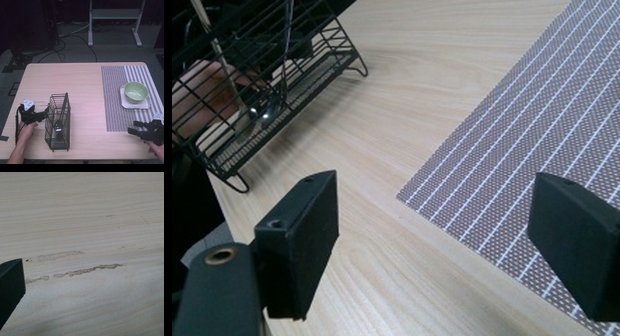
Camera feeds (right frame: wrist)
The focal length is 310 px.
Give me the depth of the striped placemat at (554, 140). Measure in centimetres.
18.2
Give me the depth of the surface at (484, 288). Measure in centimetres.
14.7
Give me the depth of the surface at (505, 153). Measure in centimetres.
19.4
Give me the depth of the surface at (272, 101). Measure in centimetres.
34.6
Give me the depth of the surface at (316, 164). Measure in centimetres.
29.9
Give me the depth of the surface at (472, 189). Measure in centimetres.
18.9
